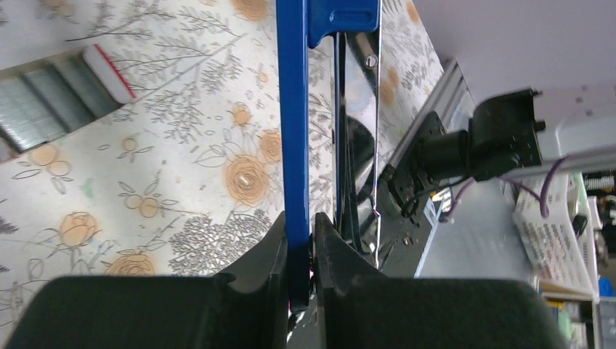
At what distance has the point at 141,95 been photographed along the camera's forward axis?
20.9 centimetres

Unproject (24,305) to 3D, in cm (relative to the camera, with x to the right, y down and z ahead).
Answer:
(-14.1, 6.3, 15.3)

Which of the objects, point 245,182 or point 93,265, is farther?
point 245,182

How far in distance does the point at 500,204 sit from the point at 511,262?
4.77 inches

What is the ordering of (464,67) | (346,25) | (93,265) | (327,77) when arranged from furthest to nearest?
(464,67), (327,77), (93,265), (346,25)

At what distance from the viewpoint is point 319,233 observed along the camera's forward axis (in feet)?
0.370

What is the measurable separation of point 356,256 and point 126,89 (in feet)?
0.600

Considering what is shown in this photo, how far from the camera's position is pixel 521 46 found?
1.869 feet

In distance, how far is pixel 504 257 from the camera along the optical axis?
2.058 ft

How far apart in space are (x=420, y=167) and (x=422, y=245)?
0.341 ft

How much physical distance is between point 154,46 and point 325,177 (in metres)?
0.184

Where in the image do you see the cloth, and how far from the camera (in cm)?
(181,181), 21.7 cm

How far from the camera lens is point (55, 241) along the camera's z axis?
16.5 centimetres

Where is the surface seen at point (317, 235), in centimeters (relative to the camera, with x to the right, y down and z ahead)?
(0.3, 2.1, 11.1)

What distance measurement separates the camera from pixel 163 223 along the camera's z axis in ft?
0.669

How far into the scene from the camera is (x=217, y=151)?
0.240 metres

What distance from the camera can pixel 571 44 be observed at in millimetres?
533

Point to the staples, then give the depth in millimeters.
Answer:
[36,109], 163 millimeters

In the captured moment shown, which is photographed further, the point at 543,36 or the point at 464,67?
the point at 464,67
